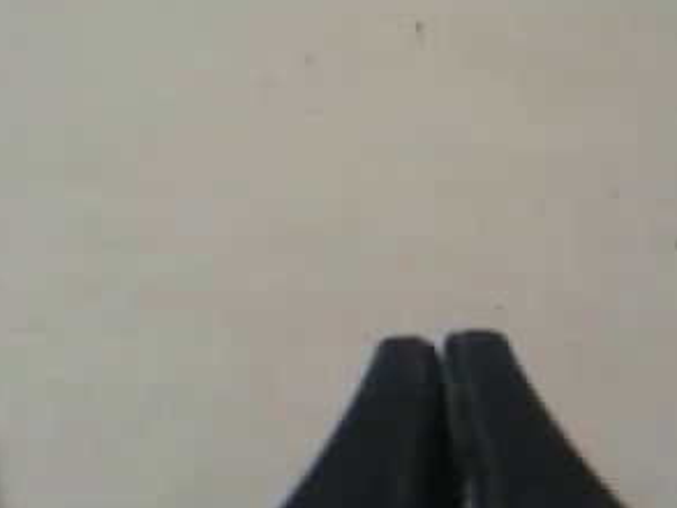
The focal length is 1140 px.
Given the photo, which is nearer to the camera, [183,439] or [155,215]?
[183,439]

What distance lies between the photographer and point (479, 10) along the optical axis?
0.584 metres

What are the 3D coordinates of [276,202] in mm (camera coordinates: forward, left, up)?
(506, 27, 23)

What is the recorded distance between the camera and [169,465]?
42.6 centimetres

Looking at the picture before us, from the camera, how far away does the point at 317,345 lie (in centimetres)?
45.3

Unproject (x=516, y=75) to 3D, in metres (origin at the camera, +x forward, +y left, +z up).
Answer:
(0.546, -0.087, 0.087)

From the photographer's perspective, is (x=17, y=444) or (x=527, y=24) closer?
(x=17, y=444)

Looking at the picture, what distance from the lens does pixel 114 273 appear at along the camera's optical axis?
1.602 ft

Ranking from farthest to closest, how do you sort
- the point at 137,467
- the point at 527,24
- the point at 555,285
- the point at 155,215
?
the point at 527,24, the point at 155,215, the point at 555,285, the point at 137,467

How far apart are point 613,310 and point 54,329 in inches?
8.74

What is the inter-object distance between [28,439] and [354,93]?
0.711 ft

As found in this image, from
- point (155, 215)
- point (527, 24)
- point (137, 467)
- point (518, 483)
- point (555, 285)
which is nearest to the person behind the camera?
point (518, 483)

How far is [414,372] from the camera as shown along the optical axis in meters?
0.107

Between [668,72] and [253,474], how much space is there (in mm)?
276

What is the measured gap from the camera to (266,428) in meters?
0.431

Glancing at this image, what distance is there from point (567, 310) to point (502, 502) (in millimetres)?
373

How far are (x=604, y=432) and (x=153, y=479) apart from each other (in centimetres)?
16.1

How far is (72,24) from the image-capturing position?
1.994ft

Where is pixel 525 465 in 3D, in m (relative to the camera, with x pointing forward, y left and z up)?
(0.090, -0.015, -0.016)

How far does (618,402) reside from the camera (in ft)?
1.380

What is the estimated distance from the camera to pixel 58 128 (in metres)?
0.554

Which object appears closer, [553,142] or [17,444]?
[17,444]
